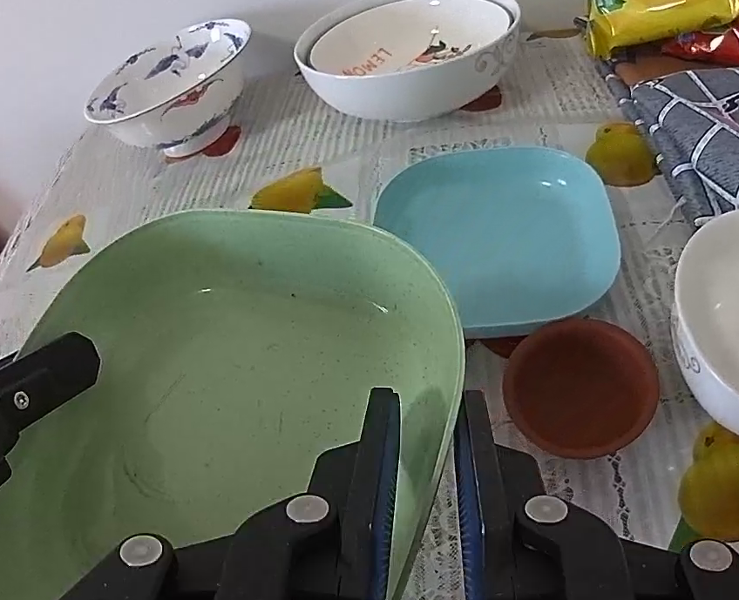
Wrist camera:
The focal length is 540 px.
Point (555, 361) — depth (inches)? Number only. 9.6
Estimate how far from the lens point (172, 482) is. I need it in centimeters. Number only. 14.3
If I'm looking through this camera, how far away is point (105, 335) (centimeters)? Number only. 16.8
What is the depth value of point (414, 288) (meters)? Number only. 0.142
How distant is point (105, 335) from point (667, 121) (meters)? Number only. 0.333
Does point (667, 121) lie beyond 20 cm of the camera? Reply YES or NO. YES
